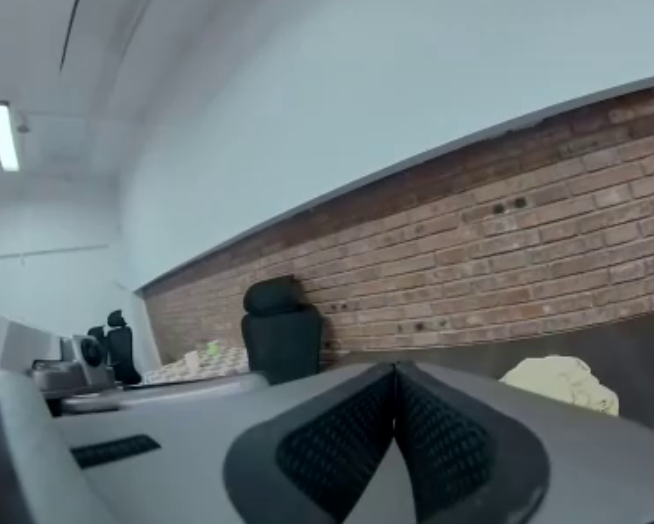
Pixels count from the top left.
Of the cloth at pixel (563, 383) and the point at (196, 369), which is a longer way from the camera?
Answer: point at (196, 369)
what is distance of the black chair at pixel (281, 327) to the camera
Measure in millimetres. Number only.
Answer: 1277
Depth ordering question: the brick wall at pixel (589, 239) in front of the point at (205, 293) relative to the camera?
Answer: yes
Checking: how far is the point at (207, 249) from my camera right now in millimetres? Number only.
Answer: 1653
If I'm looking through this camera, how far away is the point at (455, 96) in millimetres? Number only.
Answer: 605
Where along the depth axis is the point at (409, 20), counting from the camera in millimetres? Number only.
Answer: 640
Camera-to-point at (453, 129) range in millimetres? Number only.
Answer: 629
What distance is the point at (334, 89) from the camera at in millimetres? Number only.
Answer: 877
